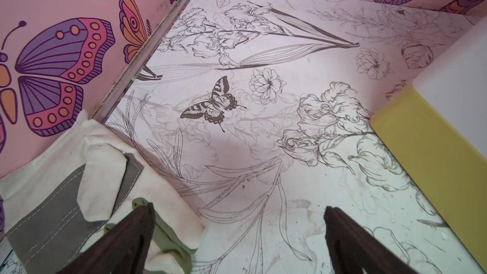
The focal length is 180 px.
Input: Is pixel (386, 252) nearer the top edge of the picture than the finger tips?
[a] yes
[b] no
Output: [b] no
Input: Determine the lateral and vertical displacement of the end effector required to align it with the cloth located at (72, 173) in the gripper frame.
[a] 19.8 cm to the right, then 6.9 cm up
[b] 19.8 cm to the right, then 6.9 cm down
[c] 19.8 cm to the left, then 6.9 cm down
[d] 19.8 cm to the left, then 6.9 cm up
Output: [c] 19.8 cm to the left, then 6.9 cm down
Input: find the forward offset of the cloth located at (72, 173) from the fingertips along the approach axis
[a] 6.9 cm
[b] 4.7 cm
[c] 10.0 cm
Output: [c] 10.0 cm
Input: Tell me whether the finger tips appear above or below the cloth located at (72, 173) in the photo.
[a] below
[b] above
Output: [a] below
